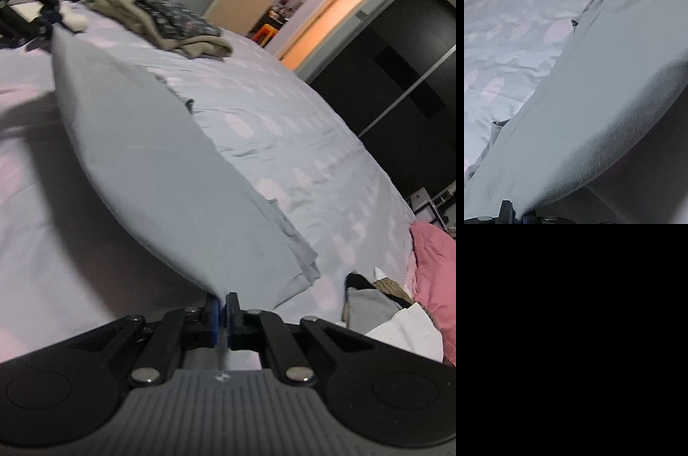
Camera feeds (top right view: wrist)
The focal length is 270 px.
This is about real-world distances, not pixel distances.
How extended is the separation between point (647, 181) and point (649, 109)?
0.308ft

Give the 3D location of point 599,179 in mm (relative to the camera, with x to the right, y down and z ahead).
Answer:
(25, 67, 258)

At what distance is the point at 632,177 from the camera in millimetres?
242

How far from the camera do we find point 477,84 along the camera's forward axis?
0.550 meters

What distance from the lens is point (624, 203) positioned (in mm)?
230

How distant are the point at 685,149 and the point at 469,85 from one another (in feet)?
1.633

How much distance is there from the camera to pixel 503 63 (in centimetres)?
53.0

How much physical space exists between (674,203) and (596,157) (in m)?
0.102

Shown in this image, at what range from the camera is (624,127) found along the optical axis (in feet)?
0.525

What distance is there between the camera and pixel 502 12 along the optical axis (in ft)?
2.444

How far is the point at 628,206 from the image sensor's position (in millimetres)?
227

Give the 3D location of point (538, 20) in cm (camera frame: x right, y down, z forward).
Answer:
(-7.7, -20.5, 55.6)

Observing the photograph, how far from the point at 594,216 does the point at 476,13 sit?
3.179ft

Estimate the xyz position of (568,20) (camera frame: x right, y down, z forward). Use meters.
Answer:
(-0.009, -0.171, 0.474)

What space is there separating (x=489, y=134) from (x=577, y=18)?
0.253 m

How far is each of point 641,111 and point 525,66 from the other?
34.2cm

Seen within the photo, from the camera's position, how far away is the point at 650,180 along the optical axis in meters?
0.231

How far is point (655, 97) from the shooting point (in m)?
0.167
